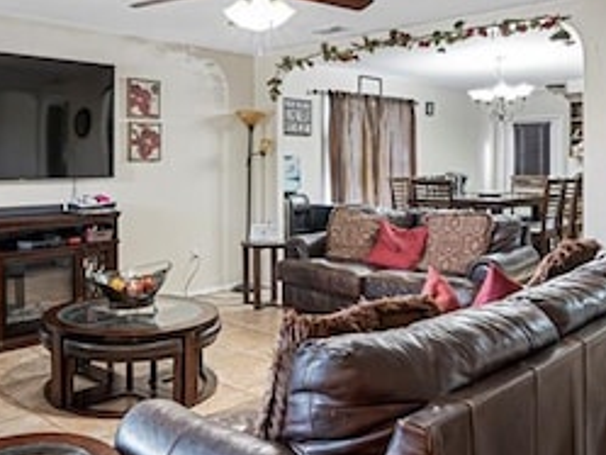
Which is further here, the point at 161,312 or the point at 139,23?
the point at 139,23

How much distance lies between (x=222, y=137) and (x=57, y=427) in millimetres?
3731

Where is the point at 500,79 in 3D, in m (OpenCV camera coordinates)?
(2.43, -1.92, 8.80)

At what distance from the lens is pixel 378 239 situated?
209 inches

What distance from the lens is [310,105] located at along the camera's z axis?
24.8 ft

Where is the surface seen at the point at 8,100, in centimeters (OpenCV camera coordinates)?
(-216, -92, 460)

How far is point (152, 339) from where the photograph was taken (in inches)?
122

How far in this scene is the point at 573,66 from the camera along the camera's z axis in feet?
27.2

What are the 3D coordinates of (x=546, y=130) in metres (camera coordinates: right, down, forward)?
(3.60, -1.53, 10.72)

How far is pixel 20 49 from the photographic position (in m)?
4.75

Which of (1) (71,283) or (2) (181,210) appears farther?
(2) (181,210)

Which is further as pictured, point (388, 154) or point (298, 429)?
point (388, 154)

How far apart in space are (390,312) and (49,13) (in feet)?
13.1

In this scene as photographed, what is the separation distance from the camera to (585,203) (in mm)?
4853

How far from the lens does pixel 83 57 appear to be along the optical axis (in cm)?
515

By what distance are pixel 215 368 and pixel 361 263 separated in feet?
5.31

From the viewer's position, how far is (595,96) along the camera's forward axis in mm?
4724

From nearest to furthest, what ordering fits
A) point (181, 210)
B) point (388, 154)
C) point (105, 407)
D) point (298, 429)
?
1. point (298, 429)
2. point (105, 407)
3. point (181, 210)
4. point (388, 154)

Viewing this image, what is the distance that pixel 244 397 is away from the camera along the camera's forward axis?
11.7ft

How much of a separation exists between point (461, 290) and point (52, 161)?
3.05 metres

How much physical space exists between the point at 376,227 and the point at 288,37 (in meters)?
1.90

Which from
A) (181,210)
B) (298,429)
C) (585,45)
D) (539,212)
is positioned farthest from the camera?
(539,212)

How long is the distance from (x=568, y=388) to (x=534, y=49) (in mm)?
6093
